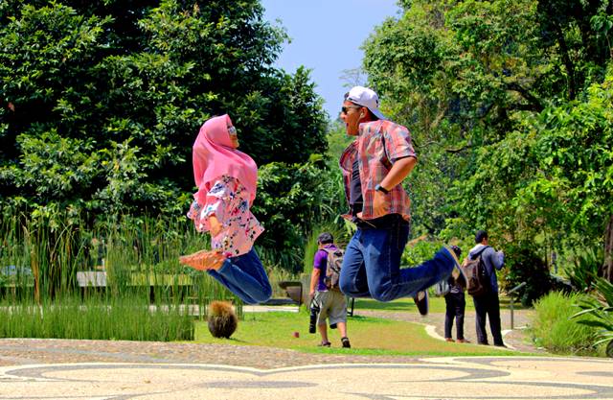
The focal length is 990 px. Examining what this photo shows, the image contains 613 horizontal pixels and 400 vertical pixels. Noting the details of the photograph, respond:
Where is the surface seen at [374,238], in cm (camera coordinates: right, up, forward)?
(46, -25, 661)

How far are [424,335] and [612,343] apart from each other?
4.04 meters

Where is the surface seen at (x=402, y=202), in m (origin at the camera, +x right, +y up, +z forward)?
(0.62, -0.02, 6.45)

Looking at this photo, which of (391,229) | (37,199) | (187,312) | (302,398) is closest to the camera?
(391,229)

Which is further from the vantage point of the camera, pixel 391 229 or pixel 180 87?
pixel 180 87

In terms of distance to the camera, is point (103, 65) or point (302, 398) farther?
point (103, 65)

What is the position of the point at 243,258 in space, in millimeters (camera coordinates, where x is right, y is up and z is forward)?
(-448, -417, 7098)

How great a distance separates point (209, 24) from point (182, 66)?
139cm

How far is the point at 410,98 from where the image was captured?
106 ft

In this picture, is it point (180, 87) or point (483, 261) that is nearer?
point (483, 261)

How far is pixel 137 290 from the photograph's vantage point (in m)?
14.4

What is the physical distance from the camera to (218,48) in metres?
27.8

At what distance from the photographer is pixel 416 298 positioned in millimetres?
7312

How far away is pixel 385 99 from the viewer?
32.6 m

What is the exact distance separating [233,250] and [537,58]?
24133 millimetres

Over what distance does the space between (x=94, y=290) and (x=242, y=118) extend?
13.5m

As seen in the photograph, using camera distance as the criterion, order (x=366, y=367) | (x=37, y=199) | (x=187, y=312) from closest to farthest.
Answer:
(x=366, y=367)
(x=187, y=312)
(x=37, y=199)

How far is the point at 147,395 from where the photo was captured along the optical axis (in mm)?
8570

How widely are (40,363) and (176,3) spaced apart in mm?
19286

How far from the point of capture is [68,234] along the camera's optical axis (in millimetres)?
14734

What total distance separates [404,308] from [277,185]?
5411 millimetres

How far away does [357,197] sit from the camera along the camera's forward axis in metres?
6.53

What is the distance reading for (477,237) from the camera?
53.5ft
